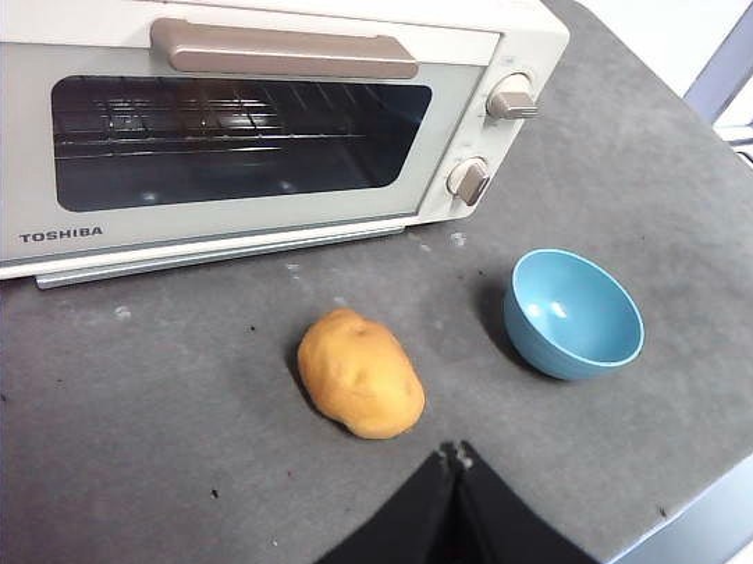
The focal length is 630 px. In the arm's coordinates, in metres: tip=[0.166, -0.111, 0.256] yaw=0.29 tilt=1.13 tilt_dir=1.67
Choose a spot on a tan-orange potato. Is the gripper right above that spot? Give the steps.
Tan-orange potato: pixel (362, 372)
Where the gripper would land: below the image
Gap right in the image ≈ 0.018 m
Gap up in the image ≈ 0.187 m
Image right, in the arm's axes = (cos(yaw), sin(yaw)) = (cos(0.29), sin(0.29)) = (0.958, 0.286)
Image up, in the arm's axes = (-sin(yaw), cos(yaw)) = (-0.286, 0.958)
Move = gap right × image right + gap up × image up = 0.018 × (0.958, 0.286) + 0.187 × (-0.286, 0.958) = (-0.036, 0.184) m
Target = tip + move = (0.166, -0.111) + (-0.036, 0.184) = (0.130, 0.073) m
Distance to move = √((-0.036)² + 0.184²) = 0.187 m
Lined up (within 0.02 m)? 0.187 ≥ 0.02, so no
